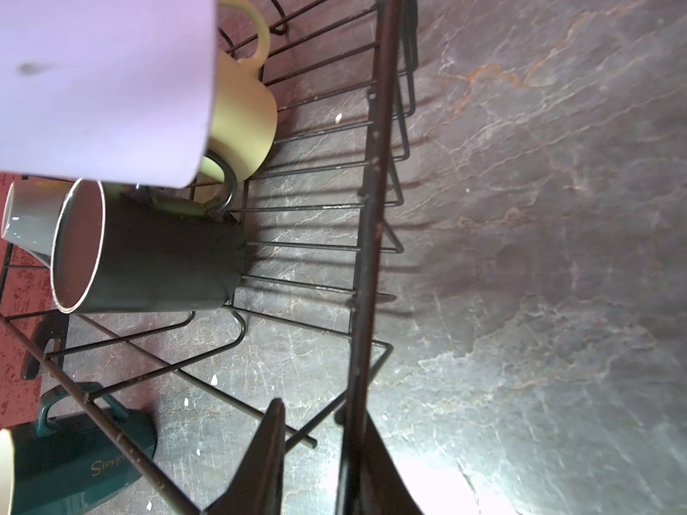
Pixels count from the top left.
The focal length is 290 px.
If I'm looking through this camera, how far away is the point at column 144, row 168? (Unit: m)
around 0.072m

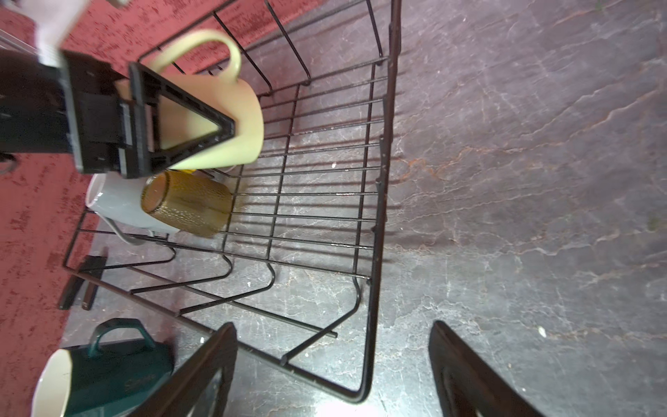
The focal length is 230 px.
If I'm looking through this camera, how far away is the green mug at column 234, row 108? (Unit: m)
around 0.214m

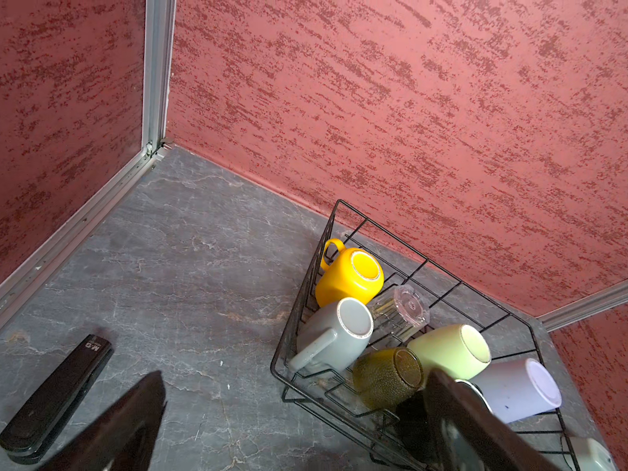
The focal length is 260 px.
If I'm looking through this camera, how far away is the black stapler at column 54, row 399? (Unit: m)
around 0.225m

